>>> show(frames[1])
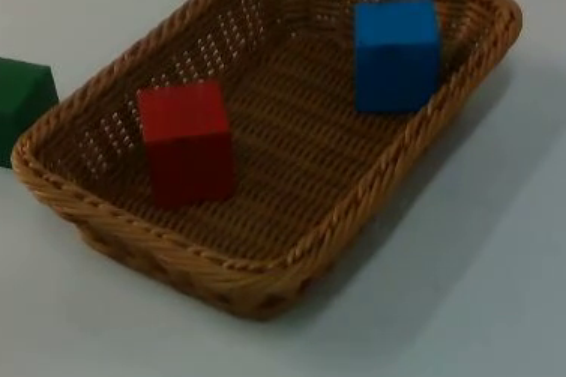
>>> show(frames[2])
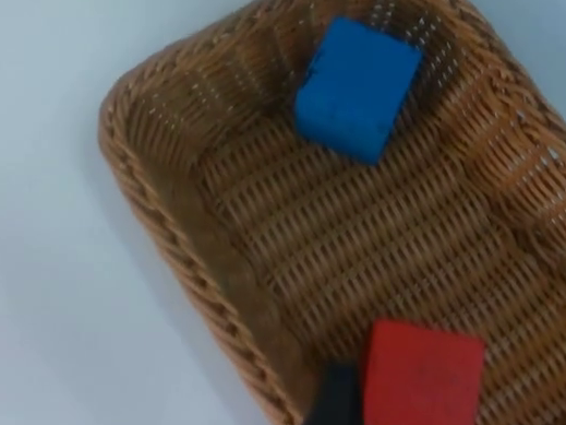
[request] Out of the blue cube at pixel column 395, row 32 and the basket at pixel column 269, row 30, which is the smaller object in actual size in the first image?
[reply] The blue cube
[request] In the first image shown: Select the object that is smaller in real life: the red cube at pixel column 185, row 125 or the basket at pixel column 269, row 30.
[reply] The red cube
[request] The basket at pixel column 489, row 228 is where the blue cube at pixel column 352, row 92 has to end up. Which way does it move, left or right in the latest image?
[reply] Right
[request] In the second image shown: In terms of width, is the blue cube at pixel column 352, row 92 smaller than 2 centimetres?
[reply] No
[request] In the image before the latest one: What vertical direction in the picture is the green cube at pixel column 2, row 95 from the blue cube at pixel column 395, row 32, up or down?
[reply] Down
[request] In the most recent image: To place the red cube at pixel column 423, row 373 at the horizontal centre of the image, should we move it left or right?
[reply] Left
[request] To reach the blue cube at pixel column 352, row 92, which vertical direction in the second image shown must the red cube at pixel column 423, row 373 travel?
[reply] Up
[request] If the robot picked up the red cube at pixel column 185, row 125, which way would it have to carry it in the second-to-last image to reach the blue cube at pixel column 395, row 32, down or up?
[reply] Up
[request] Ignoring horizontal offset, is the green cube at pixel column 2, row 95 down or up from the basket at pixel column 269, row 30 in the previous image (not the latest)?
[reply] Down
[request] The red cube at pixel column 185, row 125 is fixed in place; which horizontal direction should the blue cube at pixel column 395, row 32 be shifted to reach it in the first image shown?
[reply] Left
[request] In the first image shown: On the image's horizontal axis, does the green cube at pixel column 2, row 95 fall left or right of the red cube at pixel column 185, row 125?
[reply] Left
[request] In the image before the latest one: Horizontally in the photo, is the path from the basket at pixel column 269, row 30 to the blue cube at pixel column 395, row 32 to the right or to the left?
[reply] Right
